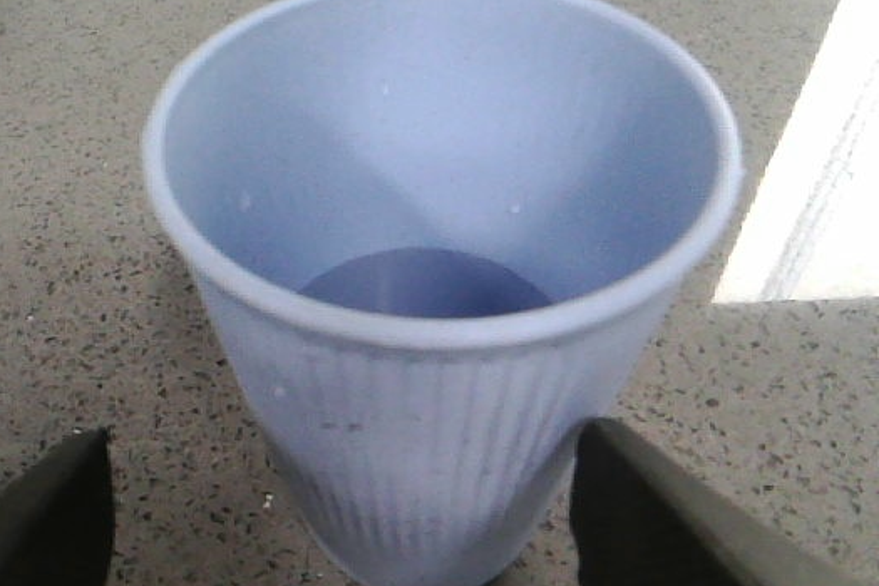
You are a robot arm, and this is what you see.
What's the horizontal offset of the pale blue ribbed cup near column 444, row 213 from the tool tip in this view?
A: right by 0.020 meters B: left by 0.020 meters
Answer: A
Forward distance along the tool axis, fingertips to the pale blue ribbed cup?
A: 0.067 meters B: 0.097 meters C: 0.139 meters
Answer: A
